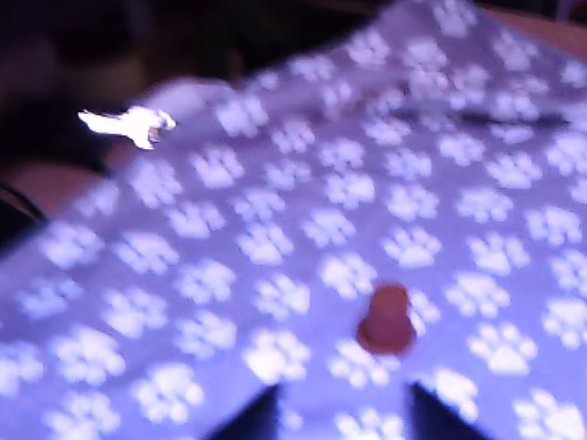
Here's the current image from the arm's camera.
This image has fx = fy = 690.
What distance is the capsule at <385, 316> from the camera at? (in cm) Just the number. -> 33.8
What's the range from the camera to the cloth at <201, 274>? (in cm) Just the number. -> 41.0
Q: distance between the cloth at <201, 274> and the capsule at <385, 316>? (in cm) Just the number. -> 12.4
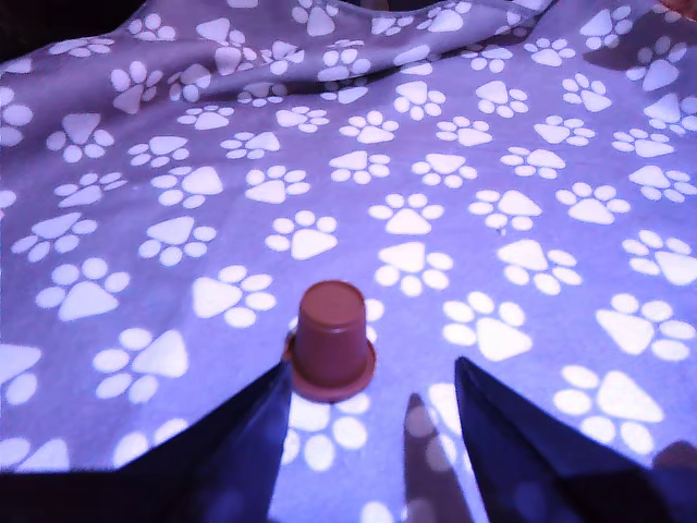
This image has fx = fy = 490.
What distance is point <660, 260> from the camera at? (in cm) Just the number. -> 20.7
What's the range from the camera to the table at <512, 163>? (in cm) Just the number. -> 26.1
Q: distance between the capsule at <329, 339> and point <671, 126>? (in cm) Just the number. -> 26.6
